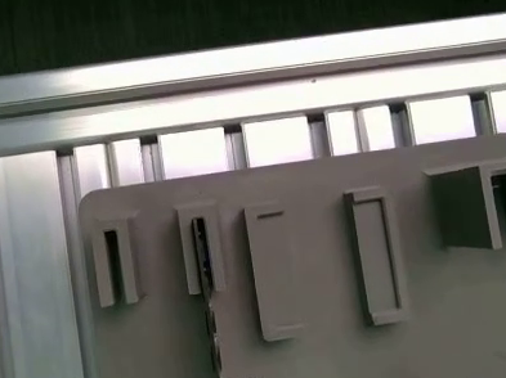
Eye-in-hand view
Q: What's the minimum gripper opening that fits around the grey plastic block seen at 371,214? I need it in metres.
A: 0.019 m
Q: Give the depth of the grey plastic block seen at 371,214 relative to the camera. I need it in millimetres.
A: 223 mm
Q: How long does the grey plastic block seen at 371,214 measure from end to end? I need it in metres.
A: 0.059 m
